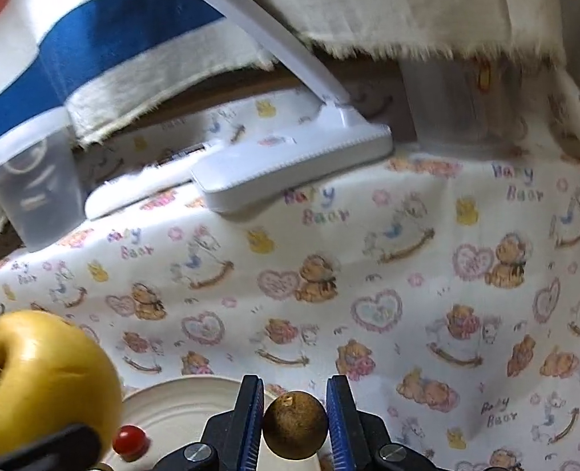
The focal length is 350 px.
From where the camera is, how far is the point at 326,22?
0.531 ft

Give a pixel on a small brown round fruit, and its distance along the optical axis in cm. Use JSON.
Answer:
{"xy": [295, 423], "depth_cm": 10.4}

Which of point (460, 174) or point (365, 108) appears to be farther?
point (365, 108)

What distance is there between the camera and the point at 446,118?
206 mm

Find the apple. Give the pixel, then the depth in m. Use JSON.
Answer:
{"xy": [39, 384], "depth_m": 0.099}

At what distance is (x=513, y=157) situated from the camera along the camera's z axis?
0.20 meters

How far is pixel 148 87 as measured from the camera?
245 millimetres

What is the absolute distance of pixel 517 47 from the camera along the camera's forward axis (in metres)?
0.11

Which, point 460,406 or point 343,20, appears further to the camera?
point 460,406

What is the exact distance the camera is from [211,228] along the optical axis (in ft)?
0.72

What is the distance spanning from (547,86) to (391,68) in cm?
13.5

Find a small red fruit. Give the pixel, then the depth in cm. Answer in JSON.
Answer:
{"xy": [128, 439], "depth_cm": 20.7}

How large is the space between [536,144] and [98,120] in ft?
1.10

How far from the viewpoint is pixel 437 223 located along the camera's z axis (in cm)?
20.8

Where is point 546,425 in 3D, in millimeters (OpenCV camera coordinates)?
(200, 135, 186)

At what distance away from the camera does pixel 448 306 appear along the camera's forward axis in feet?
0.71

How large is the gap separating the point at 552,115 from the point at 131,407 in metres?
0.41

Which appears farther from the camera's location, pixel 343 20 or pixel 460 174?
pixel 460 174

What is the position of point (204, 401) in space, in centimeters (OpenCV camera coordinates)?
(-6.6, 12.4, 23.8)

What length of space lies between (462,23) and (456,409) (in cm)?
24.3
